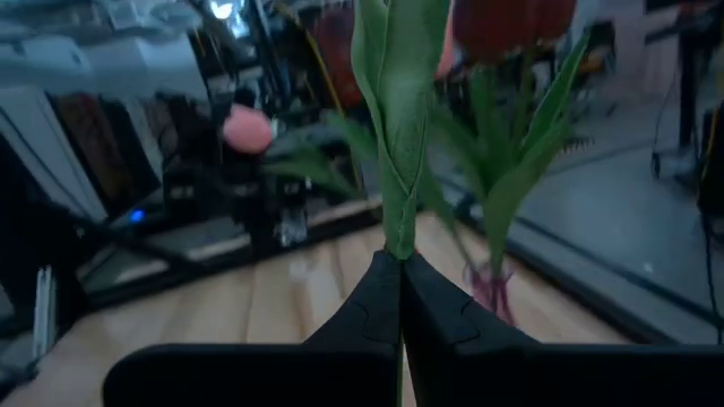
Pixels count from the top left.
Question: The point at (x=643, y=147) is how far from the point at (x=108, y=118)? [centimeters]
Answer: about 490.3 centimetres

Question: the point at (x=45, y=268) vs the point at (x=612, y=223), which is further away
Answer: the point at (x=612, y=223)

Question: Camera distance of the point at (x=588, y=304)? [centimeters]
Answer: about 39.8 centimetres

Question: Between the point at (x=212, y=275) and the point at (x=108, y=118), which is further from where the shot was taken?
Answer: the point at (x=108, y=118)

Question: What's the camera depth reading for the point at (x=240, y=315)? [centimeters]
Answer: about 55.4 centimetres

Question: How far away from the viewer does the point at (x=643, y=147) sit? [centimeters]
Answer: about 300.7 centimetres

